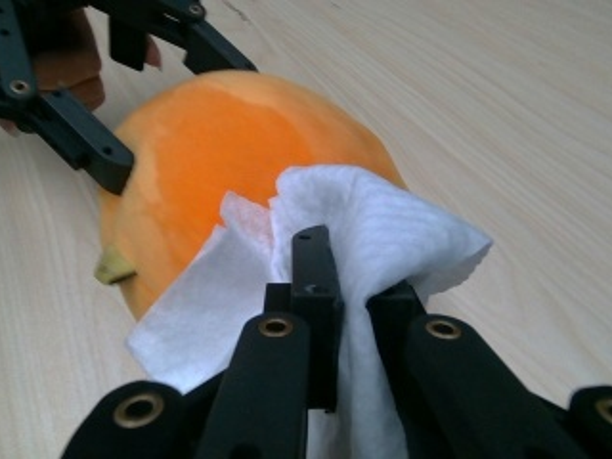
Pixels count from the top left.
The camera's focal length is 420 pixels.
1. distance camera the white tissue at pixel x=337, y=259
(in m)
0.094
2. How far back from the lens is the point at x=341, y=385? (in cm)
7.7
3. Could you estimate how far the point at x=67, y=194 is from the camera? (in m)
0.246
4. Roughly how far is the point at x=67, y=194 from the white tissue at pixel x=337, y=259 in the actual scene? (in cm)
21.7
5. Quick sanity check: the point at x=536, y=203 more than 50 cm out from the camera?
no
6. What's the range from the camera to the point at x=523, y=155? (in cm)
26.4
